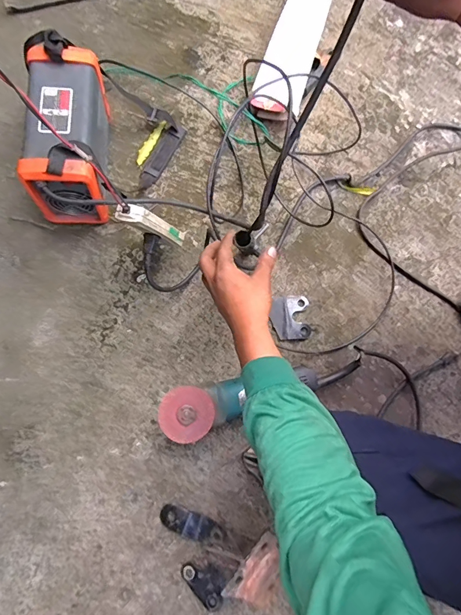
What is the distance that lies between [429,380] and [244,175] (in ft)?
1.766

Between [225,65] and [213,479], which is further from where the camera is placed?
[225,65]

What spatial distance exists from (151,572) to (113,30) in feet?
3.601

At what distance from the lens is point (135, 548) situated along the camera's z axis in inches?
25.54

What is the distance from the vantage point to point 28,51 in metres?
0.627

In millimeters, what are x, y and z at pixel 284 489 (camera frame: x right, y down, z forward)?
(52, 175, 373)

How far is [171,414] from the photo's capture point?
23.51 inches

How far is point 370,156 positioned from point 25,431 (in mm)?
851

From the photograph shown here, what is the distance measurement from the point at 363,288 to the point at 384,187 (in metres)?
0.224

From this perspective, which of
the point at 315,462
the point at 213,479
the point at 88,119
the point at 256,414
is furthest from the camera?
the point at 213,479

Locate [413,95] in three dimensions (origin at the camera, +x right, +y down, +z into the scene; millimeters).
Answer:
(408, -473, 865)

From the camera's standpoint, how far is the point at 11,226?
2.405 ft

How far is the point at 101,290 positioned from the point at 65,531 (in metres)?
0.413

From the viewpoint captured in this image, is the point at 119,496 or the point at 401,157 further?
the point at 401,157

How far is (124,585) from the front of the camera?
63.7 cm

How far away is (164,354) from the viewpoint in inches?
27.86

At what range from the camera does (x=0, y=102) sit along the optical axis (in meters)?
0.788

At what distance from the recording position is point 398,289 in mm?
761

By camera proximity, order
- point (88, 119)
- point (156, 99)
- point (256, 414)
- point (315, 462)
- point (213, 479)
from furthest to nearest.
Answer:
point (156, 99)
point (213, 479)
point (88, 119)
point (256, 414)
point (315, 462)

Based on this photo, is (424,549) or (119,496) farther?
(119,496)

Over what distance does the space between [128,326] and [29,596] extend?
0.461 m

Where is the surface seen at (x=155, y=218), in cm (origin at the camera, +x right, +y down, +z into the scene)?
(-11.6, -13.8, 59.8)

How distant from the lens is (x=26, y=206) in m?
0.743
